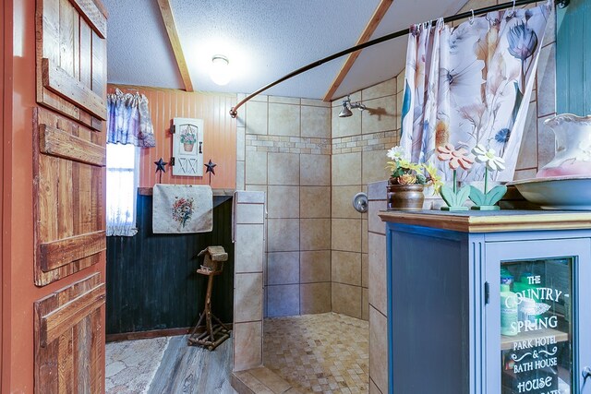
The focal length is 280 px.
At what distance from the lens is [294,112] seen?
2738 millimetres

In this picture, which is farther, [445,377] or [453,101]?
[453,101]

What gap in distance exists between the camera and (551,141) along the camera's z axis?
104 cm

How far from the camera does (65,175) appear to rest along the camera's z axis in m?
0.89

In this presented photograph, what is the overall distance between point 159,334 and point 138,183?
50.9 inches

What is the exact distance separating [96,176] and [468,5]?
2.01 m

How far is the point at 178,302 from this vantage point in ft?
7.83

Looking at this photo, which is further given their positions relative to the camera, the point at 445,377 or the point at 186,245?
the point at 186,245

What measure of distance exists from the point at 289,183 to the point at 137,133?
4.56ft

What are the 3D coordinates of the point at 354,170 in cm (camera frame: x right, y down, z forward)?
(56, -26, 265)

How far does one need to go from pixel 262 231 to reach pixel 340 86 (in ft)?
5.06

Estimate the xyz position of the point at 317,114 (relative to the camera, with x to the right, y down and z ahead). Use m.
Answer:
(0.22, -0.83, 2.79)

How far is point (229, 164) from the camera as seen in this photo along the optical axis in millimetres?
2592

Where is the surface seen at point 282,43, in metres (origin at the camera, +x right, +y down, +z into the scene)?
(-0.09, -1.05, 1.90)

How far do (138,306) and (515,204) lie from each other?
2646 millimetres

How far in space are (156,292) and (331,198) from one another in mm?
1797

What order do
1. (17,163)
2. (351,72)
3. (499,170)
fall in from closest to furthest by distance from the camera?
(17,163) → (499,170) → (351,72)

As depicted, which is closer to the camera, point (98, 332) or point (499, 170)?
point (499, 170)

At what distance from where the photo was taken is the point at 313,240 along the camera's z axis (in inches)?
109

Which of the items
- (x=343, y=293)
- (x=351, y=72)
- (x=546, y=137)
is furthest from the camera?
(x=343, y=293)

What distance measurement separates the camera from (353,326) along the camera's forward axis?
247 cm

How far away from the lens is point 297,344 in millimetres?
2137

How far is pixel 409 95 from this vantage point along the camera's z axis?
3.85ft
